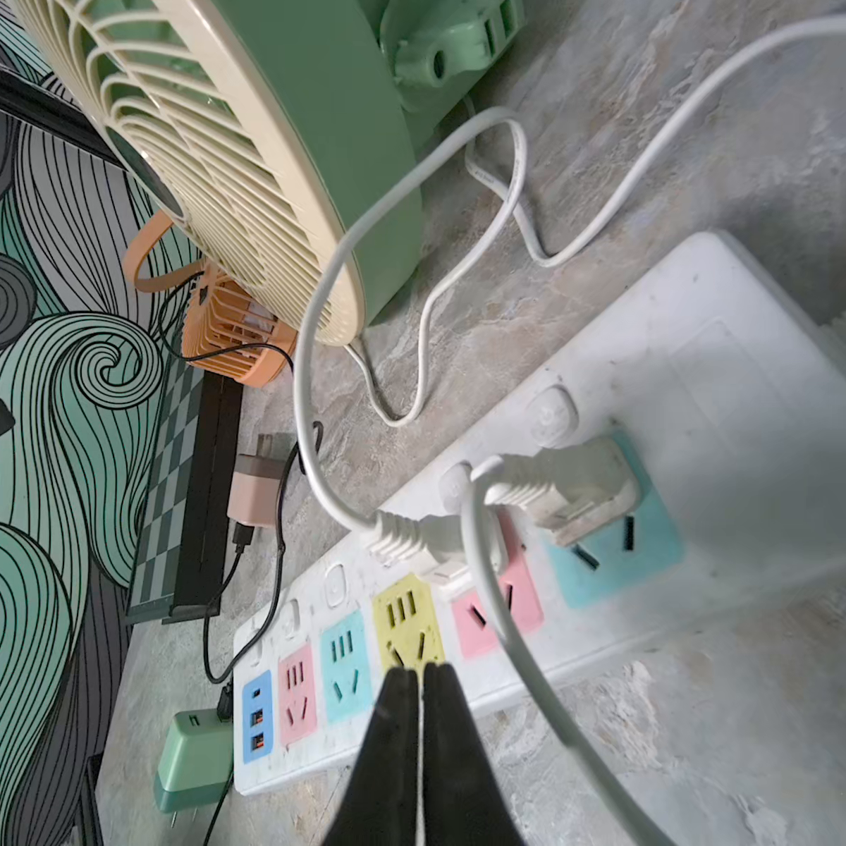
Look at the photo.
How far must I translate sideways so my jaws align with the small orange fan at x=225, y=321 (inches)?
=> left by 5.8 in
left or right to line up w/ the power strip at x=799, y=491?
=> right
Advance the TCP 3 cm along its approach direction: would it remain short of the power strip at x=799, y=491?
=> no
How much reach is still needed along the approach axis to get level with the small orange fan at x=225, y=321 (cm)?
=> 30.1 cm
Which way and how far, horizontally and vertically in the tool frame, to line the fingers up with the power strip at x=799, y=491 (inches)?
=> right by 3.1 in, then up by 1.2 in
